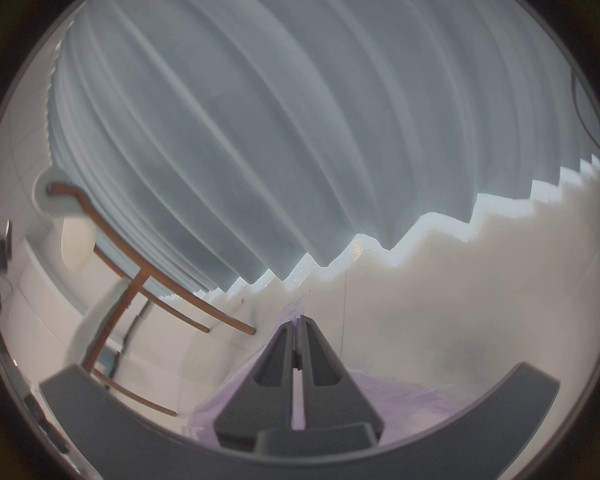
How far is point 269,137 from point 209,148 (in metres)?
0.191

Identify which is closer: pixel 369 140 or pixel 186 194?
pixel 369 140

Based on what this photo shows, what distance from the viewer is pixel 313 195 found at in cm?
39.0

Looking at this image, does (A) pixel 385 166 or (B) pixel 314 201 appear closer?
(A) pixel 385 166

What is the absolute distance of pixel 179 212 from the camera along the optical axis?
0.504m

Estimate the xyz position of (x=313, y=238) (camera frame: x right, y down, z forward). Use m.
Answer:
(0.040, -0.005, 0.450)

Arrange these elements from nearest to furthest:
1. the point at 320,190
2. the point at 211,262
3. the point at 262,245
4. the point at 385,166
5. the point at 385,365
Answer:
the point at 385,365
the point at 385,166
the point at 320,190
the point at 262,245
the point at 211,262

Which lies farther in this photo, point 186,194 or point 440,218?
point 186,194

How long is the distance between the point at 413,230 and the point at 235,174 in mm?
521

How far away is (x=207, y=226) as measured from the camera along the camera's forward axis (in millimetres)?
546

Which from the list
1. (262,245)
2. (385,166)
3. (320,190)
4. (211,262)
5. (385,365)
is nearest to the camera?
(385,365)

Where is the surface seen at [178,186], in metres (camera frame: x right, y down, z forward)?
(-0.416, -0.185, 0.464)

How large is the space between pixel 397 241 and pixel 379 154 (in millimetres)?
235

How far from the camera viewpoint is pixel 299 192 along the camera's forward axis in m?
0.379

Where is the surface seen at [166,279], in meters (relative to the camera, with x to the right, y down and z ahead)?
(-0.347, 0.102, 0.344)

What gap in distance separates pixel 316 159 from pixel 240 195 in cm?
23.2

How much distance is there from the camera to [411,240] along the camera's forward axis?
38.3 cm

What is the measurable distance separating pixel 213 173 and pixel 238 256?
0.337 meters

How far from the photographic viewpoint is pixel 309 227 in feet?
1.416

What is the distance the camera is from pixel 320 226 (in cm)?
43.8

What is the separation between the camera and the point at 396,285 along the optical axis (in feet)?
1.077

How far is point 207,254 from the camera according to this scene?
2.124 feet

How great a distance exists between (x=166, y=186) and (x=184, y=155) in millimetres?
187
